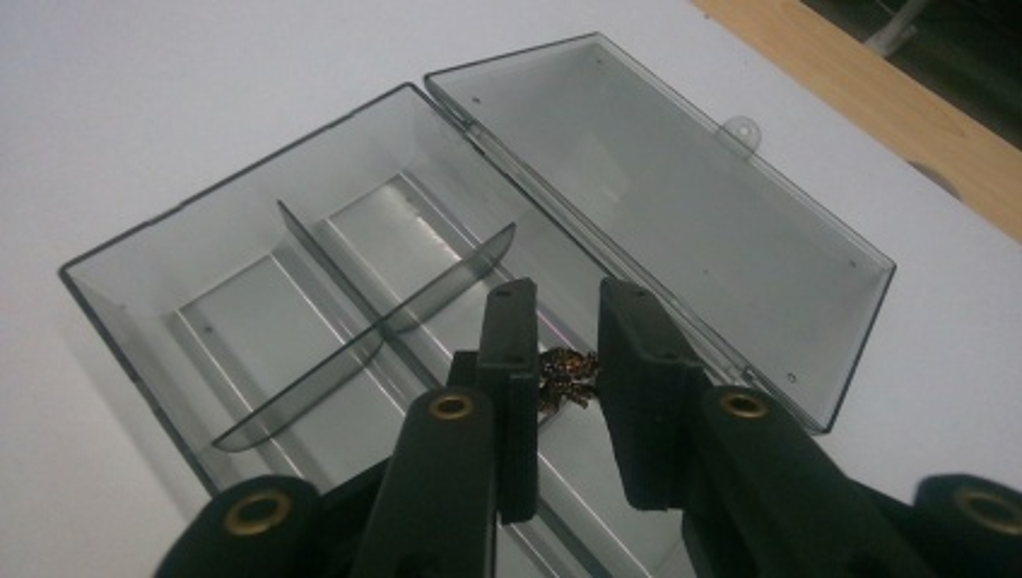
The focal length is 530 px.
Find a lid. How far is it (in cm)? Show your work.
Location: (678, 208)
Opposite edges: (489, 60), (854, 360)
Apparent size = sqrt((854 - 489)^2 + (360 - 60)^2) = 472 px
True size ≈ 21.5 cm
Distance = focal length * true size / apparent size = 530 * 21.5 / 472 = 24.1 cm
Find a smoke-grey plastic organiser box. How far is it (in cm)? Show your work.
Location: (283, 304)
Opposite edges: (79, 305), (833, 217)
Apparent size = sqrt((833 - 79)^2 + (305 - 217)^2) = 759 px
True size ≈ 28.7 cm
Distance = focal length * true size / apparent size = 530 * 28.7 / 759 = 20.0 cm
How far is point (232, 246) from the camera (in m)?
0.18
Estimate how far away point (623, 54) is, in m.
0.27
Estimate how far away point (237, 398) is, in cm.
17.8
